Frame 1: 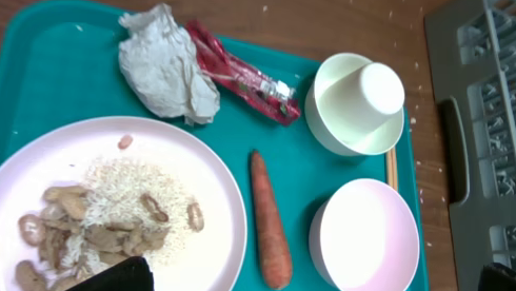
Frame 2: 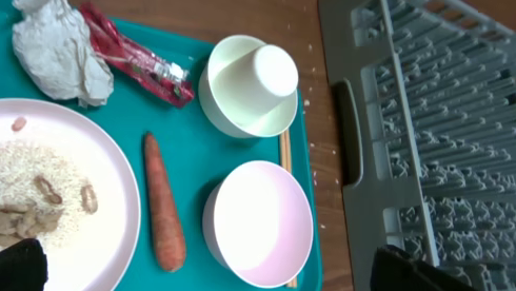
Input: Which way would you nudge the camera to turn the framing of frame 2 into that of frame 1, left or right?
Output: left
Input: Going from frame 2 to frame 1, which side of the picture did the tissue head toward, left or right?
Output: right
